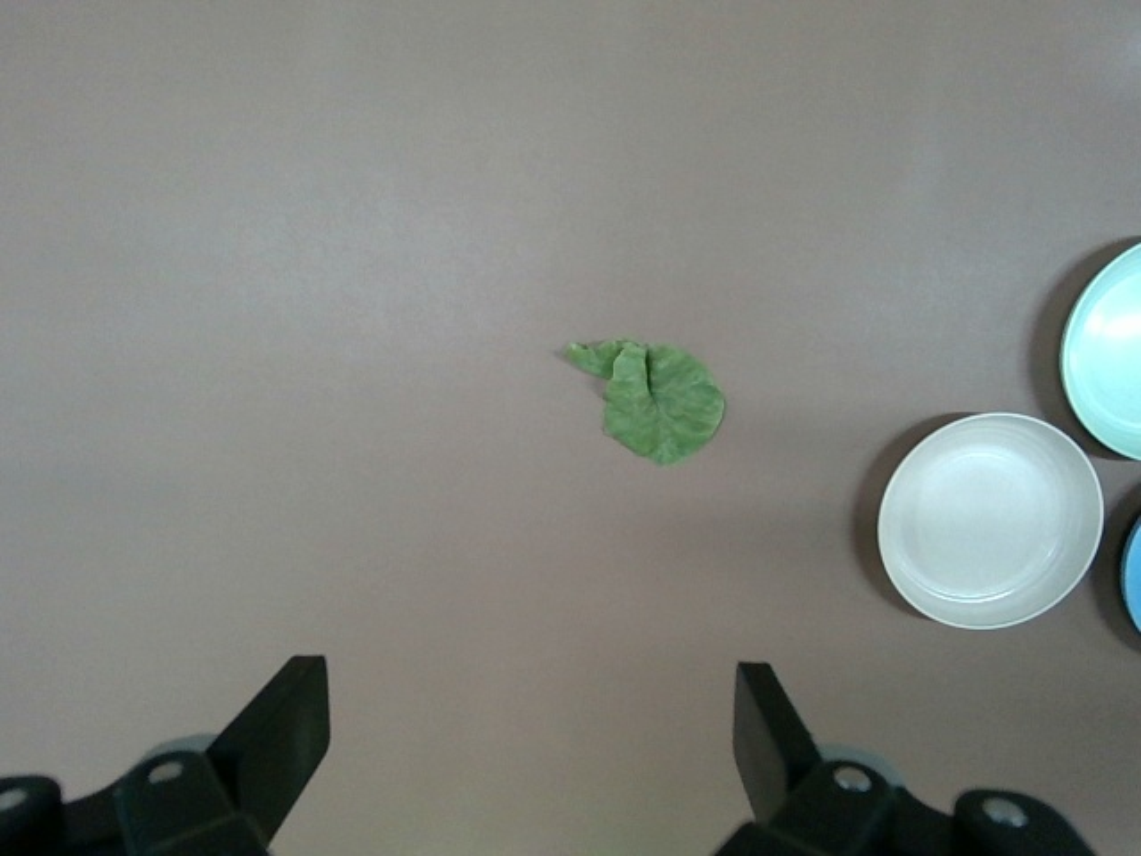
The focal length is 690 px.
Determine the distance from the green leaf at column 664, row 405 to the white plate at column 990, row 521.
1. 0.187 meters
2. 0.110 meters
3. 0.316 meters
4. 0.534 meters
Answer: 3
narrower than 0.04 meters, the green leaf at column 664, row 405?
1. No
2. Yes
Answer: 1
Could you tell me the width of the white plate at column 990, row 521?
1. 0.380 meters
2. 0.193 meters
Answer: 2
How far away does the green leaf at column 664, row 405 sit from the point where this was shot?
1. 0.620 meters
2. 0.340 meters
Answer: 1
